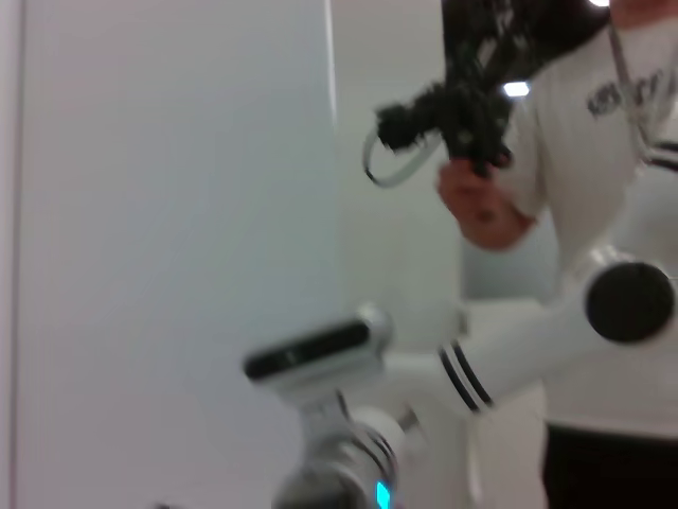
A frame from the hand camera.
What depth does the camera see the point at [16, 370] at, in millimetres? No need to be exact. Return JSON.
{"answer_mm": 770}
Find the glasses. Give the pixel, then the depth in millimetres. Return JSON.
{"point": null, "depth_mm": null}
